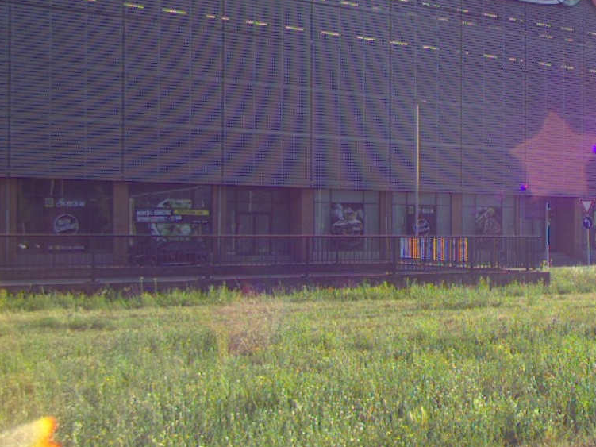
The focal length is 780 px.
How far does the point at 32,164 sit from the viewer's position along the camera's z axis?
141 feet

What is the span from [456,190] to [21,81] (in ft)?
87.5

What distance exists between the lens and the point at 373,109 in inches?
1954

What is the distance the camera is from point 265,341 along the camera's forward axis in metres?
9.41

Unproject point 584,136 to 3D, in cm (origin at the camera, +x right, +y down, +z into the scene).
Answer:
(2146, -632, 5614)

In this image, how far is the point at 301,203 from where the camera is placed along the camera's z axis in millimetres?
48579

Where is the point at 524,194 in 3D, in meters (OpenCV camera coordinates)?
(16.97, -2.07, 57.01)

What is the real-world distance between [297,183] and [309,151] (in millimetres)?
2037

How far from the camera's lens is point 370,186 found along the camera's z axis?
165 ft

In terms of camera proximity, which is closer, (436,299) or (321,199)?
(436,299)

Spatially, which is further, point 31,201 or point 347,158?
point 347,158

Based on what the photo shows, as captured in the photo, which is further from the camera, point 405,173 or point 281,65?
point 405,173

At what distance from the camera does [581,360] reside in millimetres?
7937

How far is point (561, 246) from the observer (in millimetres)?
56640

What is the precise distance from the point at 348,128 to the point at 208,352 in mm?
40196

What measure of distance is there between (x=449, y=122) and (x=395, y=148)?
15.1 feet

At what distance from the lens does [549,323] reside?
35.1 feet

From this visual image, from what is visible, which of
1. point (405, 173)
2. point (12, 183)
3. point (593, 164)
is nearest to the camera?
point (12, 183)

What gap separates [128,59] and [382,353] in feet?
127

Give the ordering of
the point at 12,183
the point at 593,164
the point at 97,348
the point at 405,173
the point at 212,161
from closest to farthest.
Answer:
the point at 97,348 → the point at 12,183 → the point at 212,161 → the point at 405,173 → the point at 593,164

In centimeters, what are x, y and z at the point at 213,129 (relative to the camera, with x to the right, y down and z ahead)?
(-463, -511, 4609)

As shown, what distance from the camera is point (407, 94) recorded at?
50.4 metres

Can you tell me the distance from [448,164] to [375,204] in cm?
580
